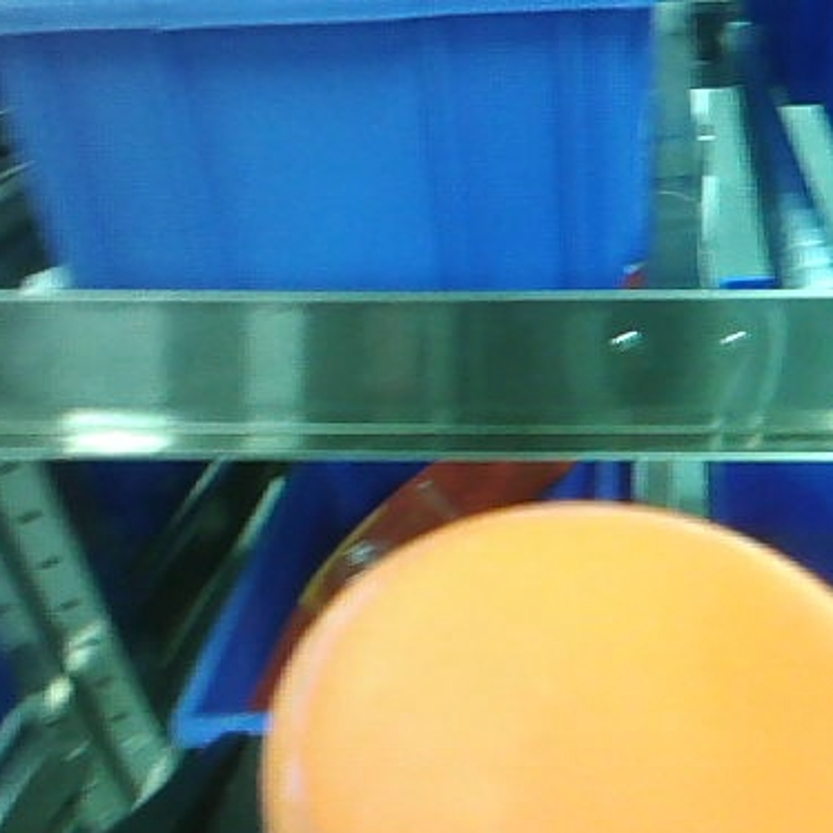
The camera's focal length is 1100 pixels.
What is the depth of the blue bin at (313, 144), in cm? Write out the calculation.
True size ≈ 30.9 cm
Edges: (16, 144), (647, 144)
Size in pixels = 647 - 16 = 631 px
Distance from the camera = focal length · true size / size in pixels = 1100 · 30.9 / 631 = 53.9 cm
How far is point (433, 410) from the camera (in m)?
0.562
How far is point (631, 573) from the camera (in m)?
0.090
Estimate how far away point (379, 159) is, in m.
0.525
